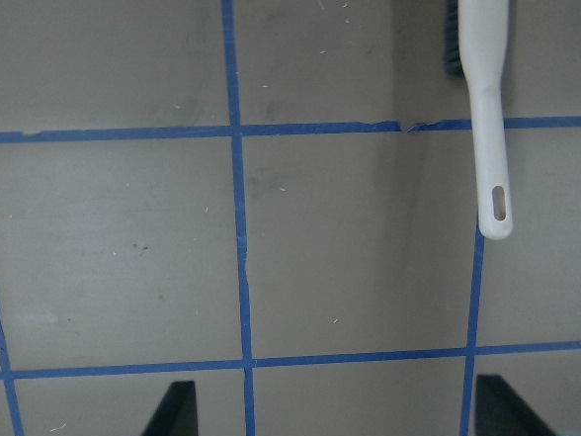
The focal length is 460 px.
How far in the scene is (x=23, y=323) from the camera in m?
0.455

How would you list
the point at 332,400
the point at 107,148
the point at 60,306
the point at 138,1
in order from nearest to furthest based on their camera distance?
1. the point at 138,1
2. the point at 107,148
3. the point at 60,306
4. the point at 332,400

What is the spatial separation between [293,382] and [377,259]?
159 millimetres

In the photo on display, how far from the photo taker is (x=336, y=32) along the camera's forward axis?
0.404m

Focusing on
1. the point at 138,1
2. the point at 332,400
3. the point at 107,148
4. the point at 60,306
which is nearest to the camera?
the point at 138,1

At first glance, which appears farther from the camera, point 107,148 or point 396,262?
point 396,262

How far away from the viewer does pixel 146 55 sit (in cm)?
40.1

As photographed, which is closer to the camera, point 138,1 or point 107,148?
point 138,1

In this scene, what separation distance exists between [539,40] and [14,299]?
1.809 ft

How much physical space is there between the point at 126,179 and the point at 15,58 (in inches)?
5.34

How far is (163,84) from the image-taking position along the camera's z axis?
1.338ft

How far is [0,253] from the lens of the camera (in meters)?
0.437

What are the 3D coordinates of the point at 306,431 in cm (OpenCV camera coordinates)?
(1.8, 23.4, 50.0)

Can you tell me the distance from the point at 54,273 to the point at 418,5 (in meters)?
0.417

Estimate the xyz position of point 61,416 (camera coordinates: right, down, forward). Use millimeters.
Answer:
(-241, 209, 482)

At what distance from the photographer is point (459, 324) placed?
1.566 feet

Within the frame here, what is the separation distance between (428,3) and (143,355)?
0.431 meters

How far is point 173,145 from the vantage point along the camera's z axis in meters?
0.421

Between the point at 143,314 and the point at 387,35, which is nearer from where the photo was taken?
the point at 387,35

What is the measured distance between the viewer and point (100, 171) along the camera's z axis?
1.388 feet

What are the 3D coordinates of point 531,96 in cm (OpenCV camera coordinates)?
(22.4, -11.3, 42.4)

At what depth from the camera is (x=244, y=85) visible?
41.1cm

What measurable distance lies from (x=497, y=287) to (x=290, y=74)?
29.8 cm
